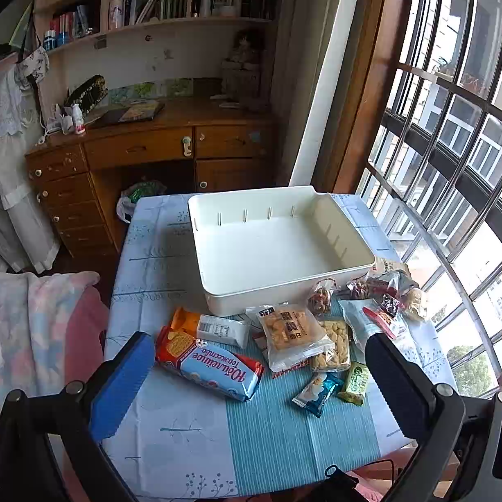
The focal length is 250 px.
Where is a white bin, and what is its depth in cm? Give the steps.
Pixel: (264, 245)
Edges: (197, 258), (355, 229)
Span in pixels = √((355 - 197)² + (258 - 229)²) = 161 px
Actual span ≈ 33.3 cm
Distance = focal length × actual span / span in pixels = 250 × 33.3 / 161 = 51.7 cm
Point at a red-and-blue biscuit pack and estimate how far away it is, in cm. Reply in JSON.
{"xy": [205, 363], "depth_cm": 33.6}
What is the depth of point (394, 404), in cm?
7.6
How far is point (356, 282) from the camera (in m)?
0.45
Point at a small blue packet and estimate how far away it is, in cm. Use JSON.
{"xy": [323, 385], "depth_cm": 35.1}
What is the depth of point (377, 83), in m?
0.57
